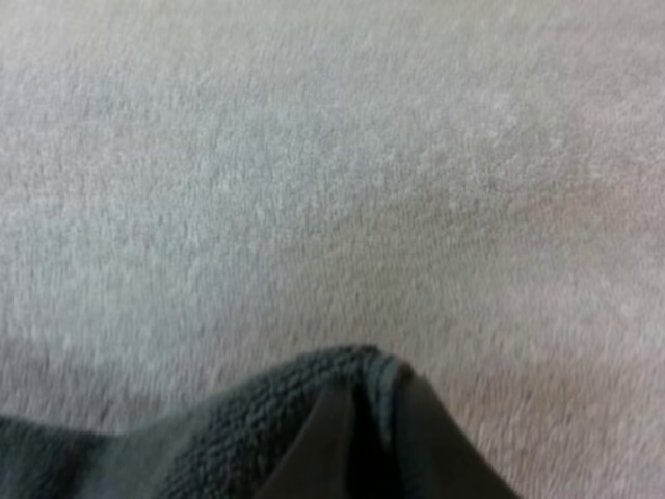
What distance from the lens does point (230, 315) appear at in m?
0.24

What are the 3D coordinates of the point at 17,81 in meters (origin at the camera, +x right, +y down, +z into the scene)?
(-0.146, -0.080, 0.288)

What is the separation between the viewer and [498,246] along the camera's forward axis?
0.26m

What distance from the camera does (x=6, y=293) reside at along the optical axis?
0.25 metres

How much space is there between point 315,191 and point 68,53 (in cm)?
13.5

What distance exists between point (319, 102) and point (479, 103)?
7.1 cm

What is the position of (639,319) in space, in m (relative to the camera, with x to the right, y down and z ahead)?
(0.114, 0.023, 0.244)

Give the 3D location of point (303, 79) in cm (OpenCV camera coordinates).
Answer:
(-1.6, -8.2, 28.8)

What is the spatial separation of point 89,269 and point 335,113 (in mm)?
122

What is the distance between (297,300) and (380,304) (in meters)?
0.03

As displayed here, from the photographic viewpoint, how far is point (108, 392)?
231 millimetres

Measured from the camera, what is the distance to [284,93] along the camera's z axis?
0.28 metres

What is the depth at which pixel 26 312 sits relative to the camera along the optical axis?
0.794 ft

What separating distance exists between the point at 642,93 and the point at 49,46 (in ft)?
0.89

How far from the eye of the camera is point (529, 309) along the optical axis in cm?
24.4

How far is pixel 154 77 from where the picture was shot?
0.29m

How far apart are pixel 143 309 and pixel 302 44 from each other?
0.14m

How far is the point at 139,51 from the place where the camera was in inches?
11.58
